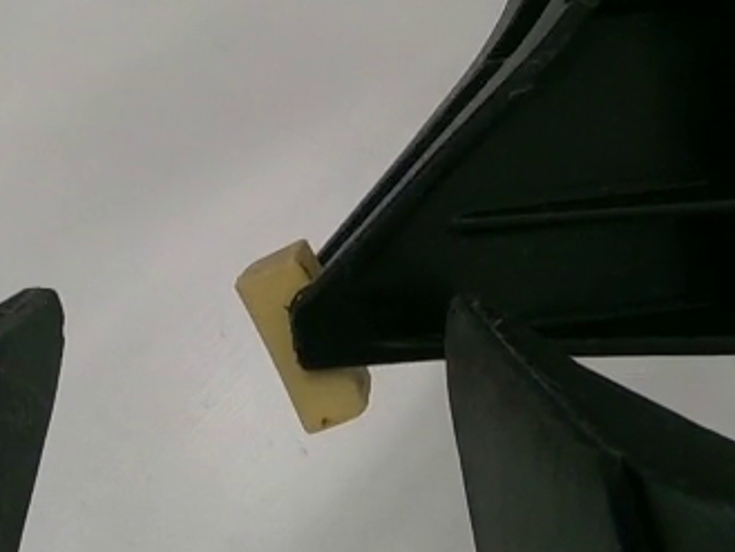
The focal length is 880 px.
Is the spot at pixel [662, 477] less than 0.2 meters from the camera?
Yes.
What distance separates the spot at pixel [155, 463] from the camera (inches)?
15.5
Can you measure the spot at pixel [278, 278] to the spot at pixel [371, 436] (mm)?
285
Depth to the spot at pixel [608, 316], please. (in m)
0.154
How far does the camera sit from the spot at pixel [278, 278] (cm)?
16.2
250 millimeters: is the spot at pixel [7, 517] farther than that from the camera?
No.
